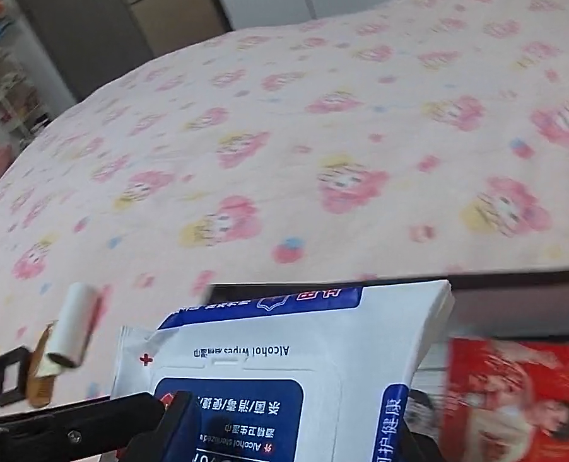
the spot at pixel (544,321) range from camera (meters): 0.215
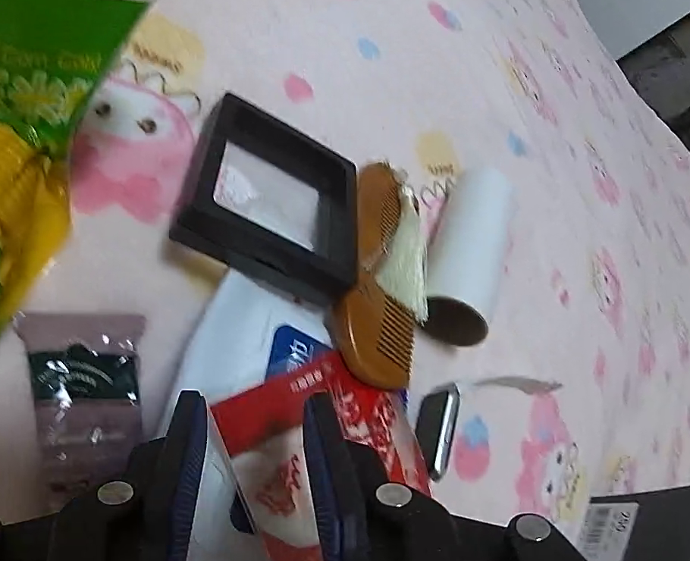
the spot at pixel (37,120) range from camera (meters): 0.125
